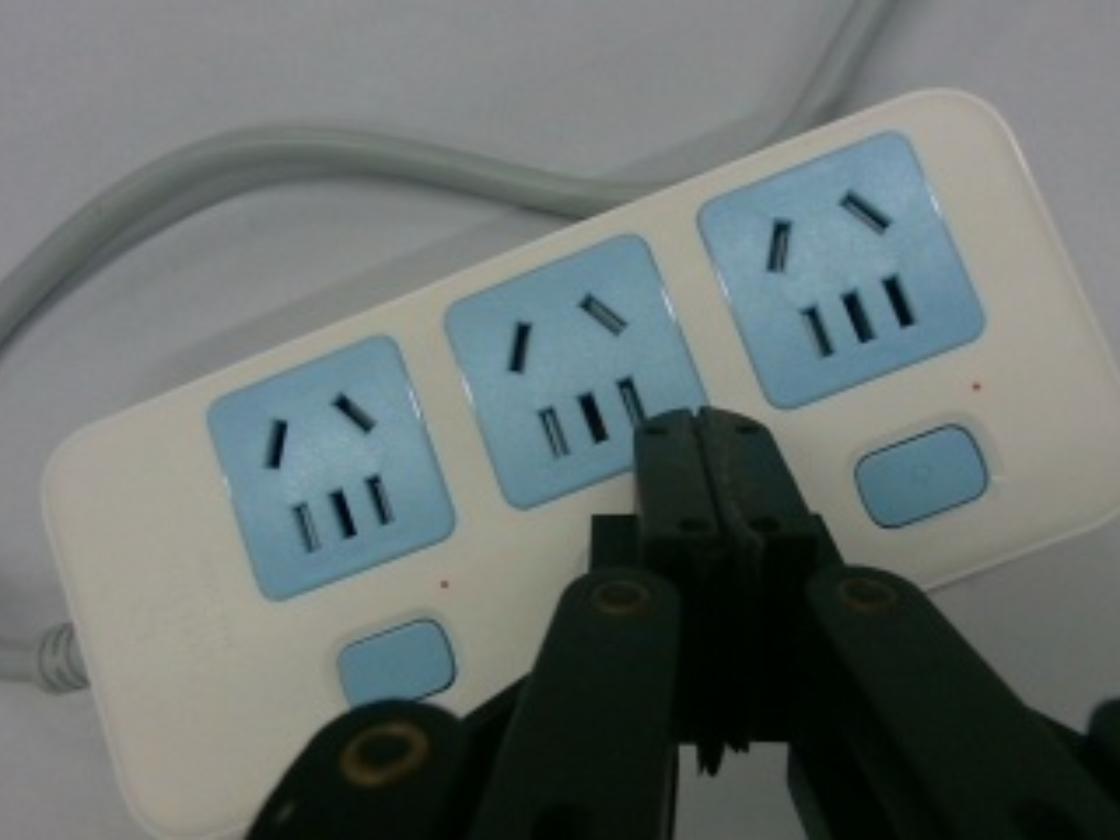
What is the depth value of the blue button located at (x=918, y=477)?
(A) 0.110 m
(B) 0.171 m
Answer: A
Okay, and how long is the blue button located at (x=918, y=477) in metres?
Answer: 0.018 m
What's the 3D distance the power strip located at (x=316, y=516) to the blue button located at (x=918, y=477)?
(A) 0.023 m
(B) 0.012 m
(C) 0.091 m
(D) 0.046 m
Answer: C
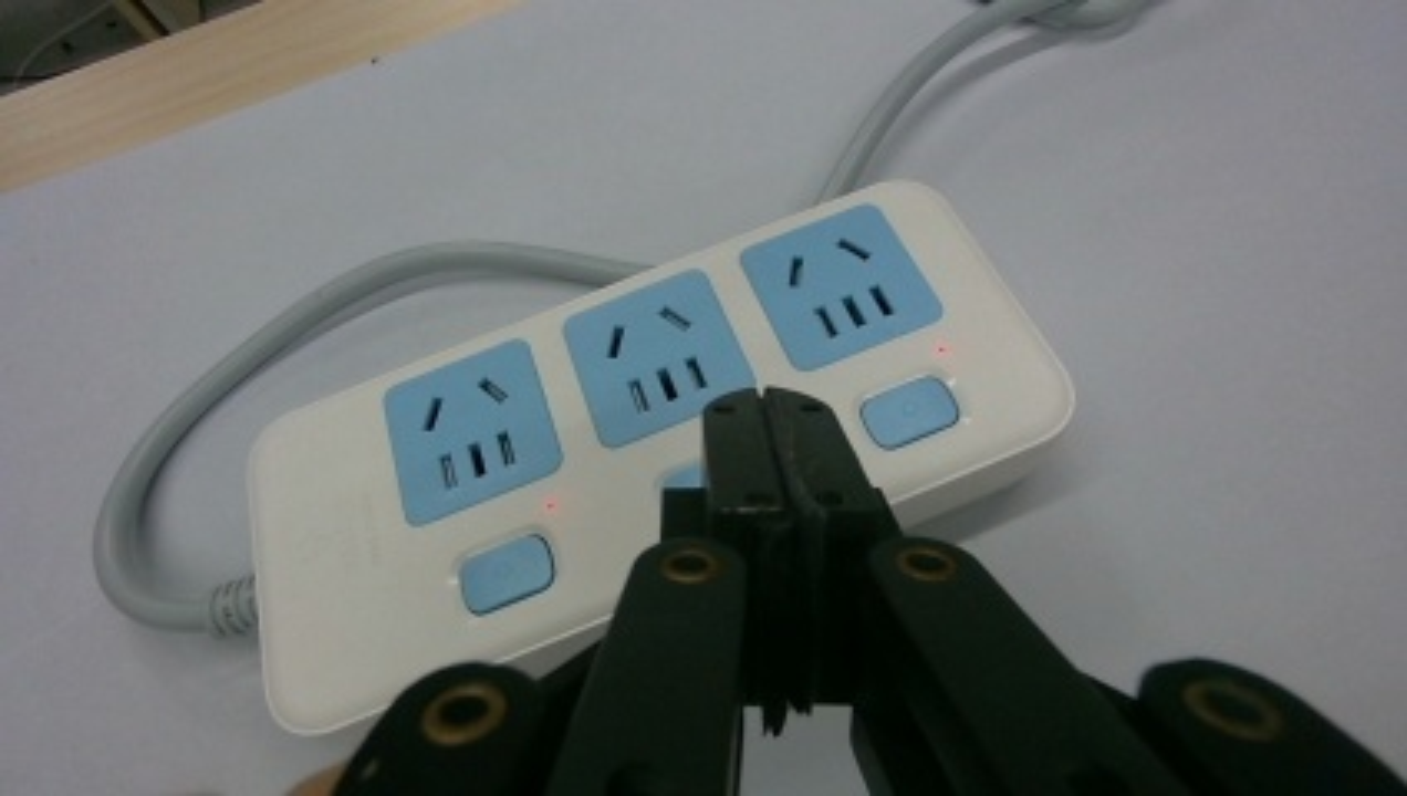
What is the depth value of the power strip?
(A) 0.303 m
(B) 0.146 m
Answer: B
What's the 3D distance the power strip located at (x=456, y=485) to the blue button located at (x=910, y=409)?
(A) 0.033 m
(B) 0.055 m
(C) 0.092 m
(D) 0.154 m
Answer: C
